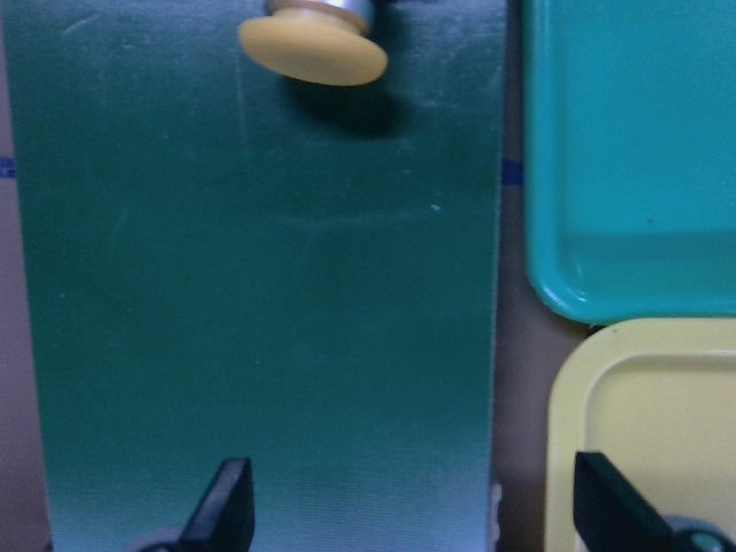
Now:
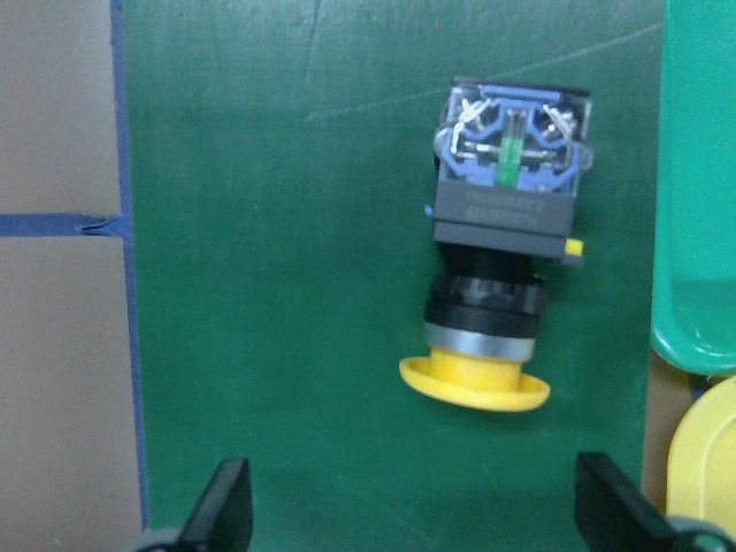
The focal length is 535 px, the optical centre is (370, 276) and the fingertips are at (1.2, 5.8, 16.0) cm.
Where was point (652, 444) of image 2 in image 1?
[534, 387]
